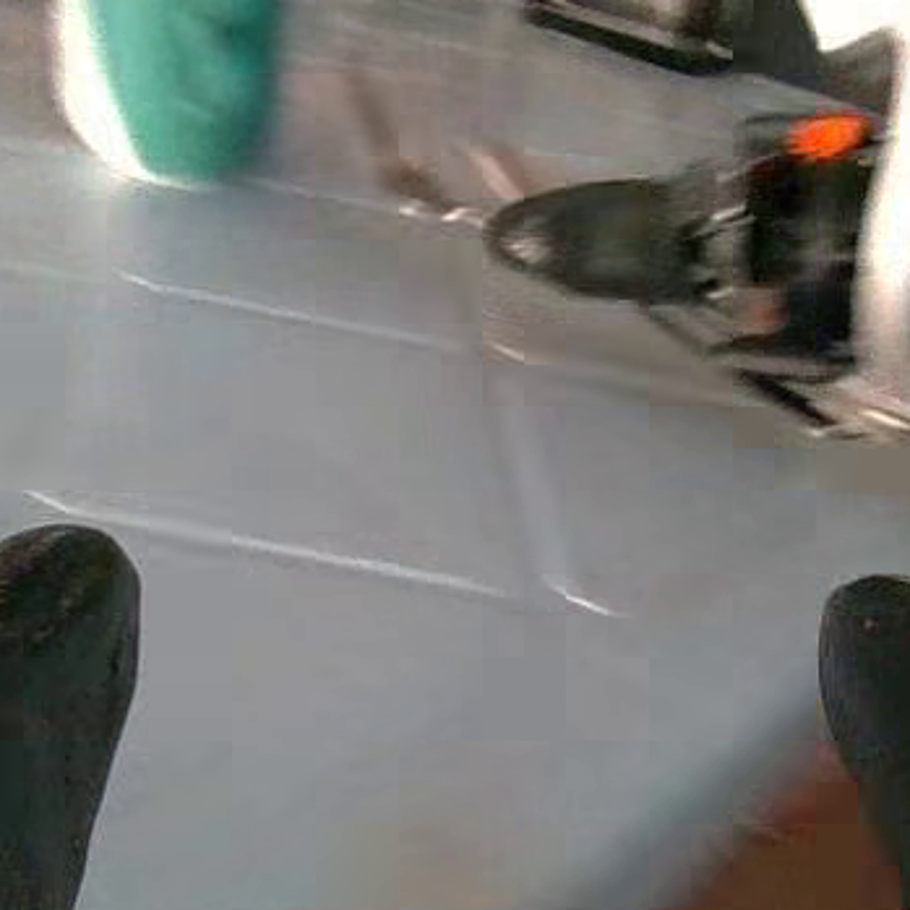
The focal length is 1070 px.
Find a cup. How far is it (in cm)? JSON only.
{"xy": [173, 40], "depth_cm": 32.9}
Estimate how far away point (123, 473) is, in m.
0.222
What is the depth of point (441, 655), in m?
0.189
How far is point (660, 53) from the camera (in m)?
0.709
